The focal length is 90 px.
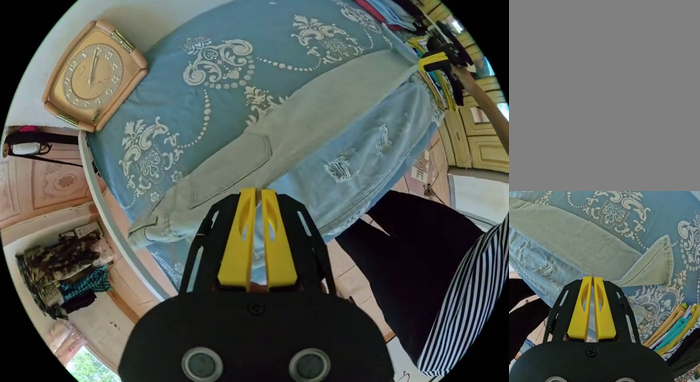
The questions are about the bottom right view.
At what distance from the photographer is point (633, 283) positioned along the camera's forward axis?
26.1 cm

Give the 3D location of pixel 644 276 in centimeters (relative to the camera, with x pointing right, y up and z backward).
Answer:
(11.5, 2.6, -25.6)

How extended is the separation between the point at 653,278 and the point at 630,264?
0.082m

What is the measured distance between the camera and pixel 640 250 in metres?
0.263

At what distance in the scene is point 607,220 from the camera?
25.1 centimetres

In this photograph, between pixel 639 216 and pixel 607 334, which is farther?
pixel 639 216

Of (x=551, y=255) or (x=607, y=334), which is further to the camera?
(x=551, y=255)

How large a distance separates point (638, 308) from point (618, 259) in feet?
0.553

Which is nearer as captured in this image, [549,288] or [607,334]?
[607,334]

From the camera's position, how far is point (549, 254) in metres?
0.268

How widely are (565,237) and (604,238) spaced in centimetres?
12.8

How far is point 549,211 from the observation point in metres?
0.238

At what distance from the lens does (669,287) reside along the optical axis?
275 mm

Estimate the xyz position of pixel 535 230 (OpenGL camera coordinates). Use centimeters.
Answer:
(-25.1, 20.7, -24.4)

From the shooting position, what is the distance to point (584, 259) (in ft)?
0.901

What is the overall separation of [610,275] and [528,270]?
1.039 feet

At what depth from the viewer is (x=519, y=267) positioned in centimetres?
28.6

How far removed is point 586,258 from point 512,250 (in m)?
0.368

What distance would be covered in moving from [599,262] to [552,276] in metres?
0.166

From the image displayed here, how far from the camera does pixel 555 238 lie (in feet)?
0.848

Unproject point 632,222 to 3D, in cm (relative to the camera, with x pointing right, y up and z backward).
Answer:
(9.5, 19.6, -24.8)
